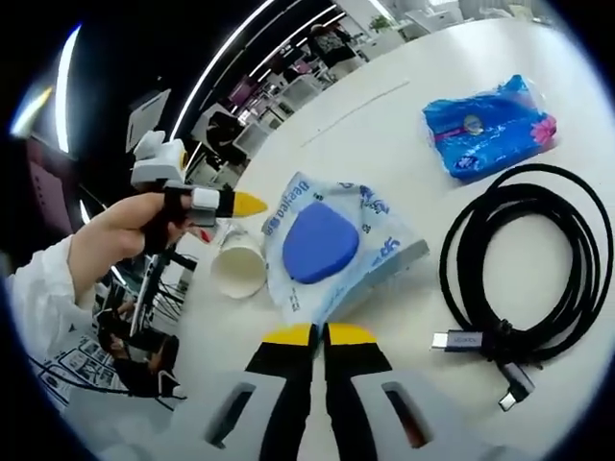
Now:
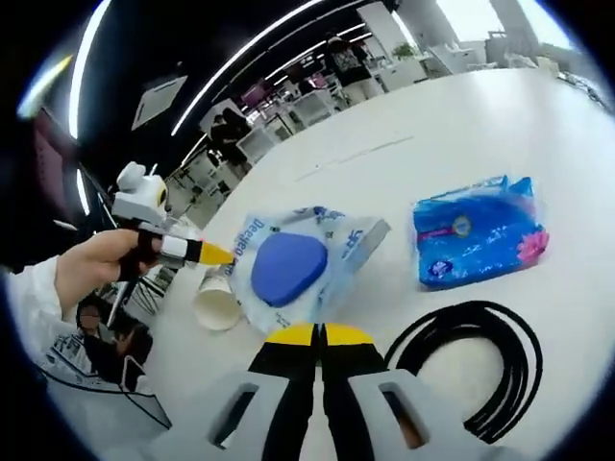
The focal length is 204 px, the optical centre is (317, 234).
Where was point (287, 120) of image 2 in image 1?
[279, 111]
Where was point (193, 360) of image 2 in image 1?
[219, 342]
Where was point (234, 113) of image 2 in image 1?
[225, 115]
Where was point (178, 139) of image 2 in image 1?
hidden
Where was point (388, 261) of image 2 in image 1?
[412, 172]
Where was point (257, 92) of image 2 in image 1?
[243, 90]
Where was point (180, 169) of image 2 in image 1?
hidden
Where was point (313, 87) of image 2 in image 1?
[298, 73]
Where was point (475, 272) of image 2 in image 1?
[500, 159]
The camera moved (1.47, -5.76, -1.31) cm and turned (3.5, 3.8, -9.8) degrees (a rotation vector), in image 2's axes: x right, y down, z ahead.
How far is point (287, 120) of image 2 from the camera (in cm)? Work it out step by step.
In image 1: (279, 111)
Lens distortion: too large to triangulate
Depth: about 329.9 cm
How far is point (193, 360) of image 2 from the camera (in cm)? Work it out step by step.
In image 1: (219, 342)
Lens distortion: too large to triangulate
Depth: about 22.8 cm
